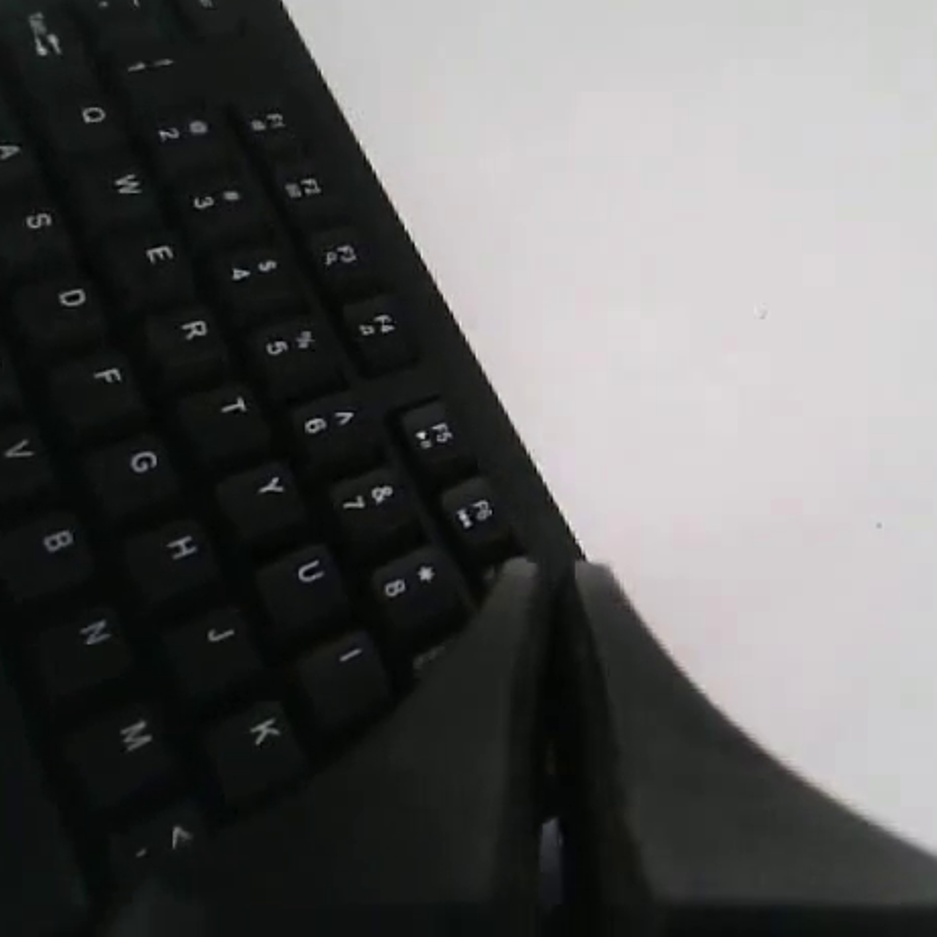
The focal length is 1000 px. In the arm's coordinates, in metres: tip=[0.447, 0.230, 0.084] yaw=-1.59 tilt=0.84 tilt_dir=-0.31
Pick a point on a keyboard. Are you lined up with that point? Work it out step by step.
Keyboard: pixel (220, 480)
Going straight down, the gripper lands at: (386, 769)
Offset right in the picture ≈ -0.041 m
Offset up in the picture ≈ 0.050 m
Picture right, in the arm's axes = (cos(yaw), sin(yaw)) = (cos(-1.59), sin(-1.59)) = (-0.019, -1.000)
Picture up, in the arm's axes = (-sin(yaw), cos(yaw)) = (1.000, -0.019)
Move = offset right × picture right + offset up × picture up = -0.041 × (-0.019, -1.000) + 0.050 × (1.000, -0.019) = (0.051, 0.040) m
Target = tip + move = (0.447, 0.230) + (0.051, 0.040) = (0.498, 0.270) m
Distance to move = √(0.051² + 0.040²) = 0.065 m
Lined up (within 0.02 m)? 0.065 ≥ 0.02, so no
